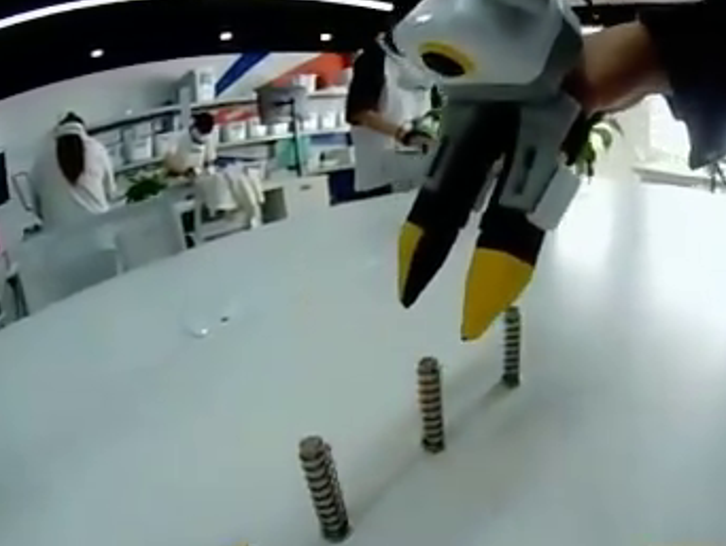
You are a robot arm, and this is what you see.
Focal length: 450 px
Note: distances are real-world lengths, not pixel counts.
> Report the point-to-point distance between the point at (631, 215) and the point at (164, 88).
around 415.3 cm
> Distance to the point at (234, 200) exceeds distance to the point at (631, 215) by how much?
around 159.2 cm
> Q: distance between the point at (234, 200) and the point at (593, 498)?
around 251.3 cm
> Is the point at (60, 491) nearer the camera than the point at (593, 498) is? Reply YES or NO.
NO
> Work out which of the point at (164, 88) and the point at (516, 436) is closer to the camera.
the point at (516, 436)
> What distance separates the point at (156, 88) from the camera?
around 370.4 cm
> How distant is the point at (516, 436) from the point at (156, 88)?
around 446.0 cm
